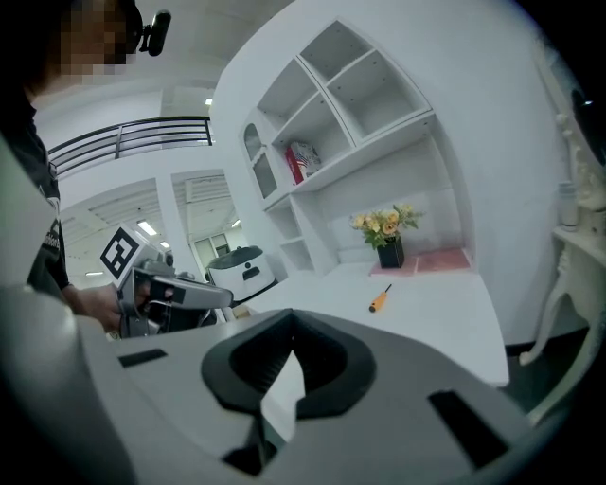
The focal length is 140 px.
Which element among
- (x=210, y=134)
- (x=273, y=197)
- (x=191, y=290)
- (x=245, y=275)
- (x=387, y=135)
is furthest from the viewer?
(x=210, y=134)

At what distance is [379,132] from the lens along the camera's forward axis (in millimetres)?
366

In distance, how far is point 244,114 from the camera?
115.7 cm

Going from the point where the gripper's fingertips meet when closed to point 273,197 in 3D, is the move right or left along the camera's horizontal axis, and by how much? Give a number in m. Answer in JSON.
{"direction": "left", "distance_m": 0.131}

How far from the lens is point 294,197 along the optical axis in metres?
0.77

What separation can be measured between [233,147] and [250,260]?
56.15 inches

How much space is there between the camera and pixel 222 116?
1.52 metres

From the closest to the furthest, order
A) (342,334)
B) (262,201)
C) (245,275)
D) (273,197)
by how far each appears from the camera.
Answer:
(342,334) < (273,197) < (262,201) < (245,275)

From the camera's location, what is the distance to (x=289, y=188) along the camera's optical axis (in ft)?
2.52

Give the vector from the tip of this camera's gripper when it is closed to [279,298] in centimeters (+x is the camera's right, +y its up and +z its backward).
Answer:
(-7.6, -24.8, -61.0)

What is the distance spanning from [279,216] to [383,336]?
1.00 m

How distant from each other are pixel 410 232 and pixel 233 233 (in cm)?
477.8

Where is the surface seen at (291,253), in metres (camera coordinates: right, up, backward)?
(-0.033, -0.085, -1.030)

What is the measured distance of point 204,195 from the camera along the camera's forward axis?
110.19 inches

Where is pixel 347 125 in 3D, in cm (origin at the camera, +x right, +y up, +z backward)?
(19.6, 43.5, -42.9)

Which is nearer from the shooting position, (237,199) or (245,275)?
(245,275)

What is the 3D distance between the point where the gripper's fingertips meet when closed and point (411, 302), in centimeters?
43.8

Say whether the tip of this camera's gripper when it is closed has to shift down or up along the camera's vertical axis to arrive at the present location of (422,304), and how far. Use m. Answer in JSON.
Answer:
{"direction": "down", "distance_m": 0.124}

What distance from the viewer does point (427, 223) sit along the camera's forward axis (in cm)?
51.6

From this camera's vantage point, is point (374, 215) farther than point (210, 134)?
No

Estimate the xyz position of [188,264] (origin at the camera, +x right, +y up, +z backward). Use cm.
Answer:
(-133.1, -28.8, -152.9)

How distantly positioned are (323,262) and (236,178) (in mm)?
1584

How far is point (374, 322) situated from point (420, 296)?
6.82 inches

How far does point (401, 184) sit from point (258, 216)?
4.407 ft

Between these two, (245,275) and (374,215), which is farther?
(245,275)

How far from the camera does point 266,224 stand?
1.46m

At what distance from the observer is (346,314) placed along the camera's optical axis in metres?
0.42
